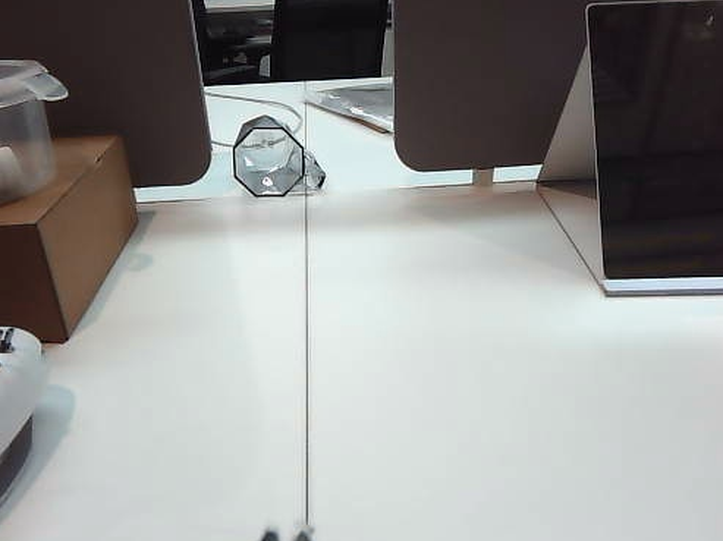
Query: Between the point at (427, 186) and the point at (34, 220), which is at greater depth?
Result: The point at (427, 186).
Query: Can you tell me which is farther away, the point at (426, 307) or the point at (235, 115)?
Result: The point at (235, 115).
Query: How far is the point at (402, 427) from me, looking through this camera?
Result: Around 379 millimeters.
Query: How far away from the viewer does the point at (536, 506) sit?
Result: Around 323 millimeters.
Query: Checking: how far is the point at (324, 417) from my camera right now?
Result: Around 390 millimeters.
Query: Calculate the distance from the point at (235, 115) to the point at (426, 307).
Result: Around 737 millimeters.
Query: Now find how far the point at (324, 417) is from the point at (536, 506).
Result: Around 129 millimeters.
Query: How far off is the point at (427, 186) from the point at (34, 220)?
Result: Around 437 millimeters.
